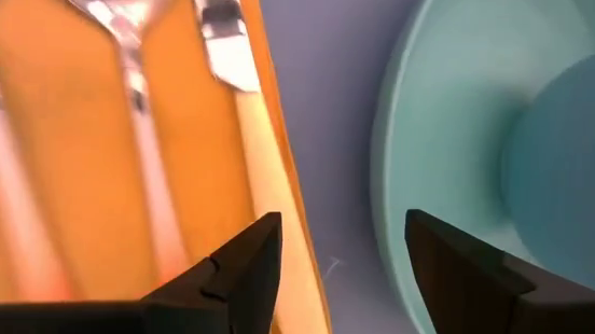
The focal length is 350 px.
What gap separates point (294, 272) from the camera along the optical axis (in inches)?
5.78

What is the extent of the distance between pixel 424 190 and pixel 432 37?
0.268 feet

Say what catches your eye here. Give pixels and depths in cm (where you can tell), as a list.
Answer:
- tray floor (328,93): 16.7 cm
- blue bowl (576,168)

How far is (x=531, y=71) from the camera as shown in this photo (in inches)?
8.53

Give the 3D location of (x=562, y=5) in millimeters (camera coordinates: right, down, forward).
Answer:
(165, -101, 209)

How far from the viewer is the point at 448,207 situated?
19.8cm

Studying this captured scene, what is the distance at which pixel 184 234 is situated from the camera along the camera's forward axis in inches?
5.36

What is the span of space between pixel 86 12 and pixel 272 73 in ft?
0.224

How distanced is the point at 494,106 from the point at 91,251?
220 mm

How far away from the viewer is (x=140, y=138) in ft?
0.419

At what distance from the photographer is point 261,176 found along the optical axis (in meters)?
0.141

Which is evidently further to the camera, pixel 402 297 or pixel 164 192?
pixel 402 297

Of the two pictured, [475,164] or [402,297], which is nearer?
[402,297]

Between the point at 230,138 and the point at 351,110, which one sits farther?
the point at 351,110

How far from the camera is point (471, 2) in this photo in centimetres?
18.6

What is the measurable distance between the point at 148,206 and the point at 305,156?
0.229ft

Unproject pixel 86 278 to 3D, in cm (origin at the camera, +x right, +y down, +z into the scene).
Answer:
(-7.3, 3.9, 12.3)

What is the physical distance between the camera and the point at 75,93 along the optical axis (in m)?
0.120
